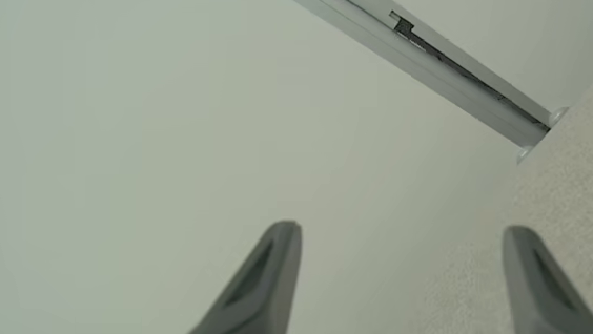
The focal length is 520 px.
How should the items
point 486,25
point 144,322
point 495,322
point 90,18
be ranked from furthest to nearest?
point 144,322 > point 90,18 > point 486,25 > point 495,322

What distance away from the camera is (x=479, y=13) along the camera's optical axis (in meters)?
0.626

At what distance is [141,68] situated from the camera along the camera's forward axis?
77.9cm

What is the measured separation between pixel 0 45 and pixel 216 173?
33.1 cm

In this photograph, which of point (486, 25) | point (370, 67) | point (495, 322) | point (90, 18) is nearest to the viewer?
point (495, 322)

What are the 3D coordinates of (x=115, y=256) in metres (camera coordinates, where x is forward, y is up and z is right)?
(0.967, -0.158, -0.309)

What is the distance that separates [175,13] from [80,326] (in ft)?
2.213

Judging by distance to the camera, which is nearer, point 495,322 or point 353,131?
point 495,322

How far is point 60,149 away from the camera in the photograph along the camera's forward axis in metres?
0.877

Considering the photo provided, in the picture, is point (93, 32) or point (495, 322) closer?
point (495, 322)

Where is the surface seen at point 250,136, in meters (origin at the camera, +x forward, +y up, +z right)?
(0.789, 0.045, -0.063)

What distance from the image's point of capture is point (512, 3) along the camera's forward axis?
2.004 feet

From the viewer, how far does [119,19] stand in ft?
2.464

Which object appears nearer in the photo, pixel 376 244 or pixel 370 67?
pixel 370 67

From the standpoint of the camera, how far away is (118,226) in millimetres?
930

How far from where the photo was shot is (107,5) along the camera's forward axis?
2.443 ft

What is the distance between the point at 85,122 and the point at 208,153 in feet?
0.599

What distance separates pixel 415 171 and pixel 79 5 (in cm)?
49.9

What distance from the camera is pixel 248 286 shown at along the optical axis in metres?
0.091

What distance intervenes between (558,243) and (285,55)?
504 millimetres

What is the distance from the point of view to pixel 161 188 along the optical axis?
0.872m

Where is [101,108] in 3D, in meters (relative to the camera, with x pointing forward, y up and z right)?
(0.824, 0.082, -0.275)

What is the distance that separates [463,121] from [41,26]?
582 millimetres
